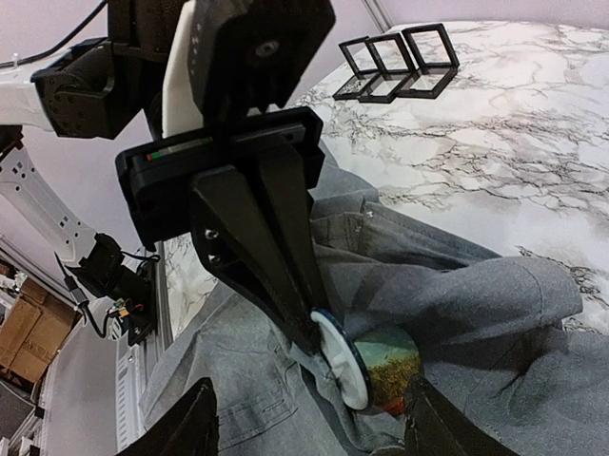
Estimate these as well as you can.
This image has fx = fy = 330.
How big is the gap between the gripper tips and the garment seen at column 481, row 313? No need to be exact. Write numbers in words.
eighty-three millimetres

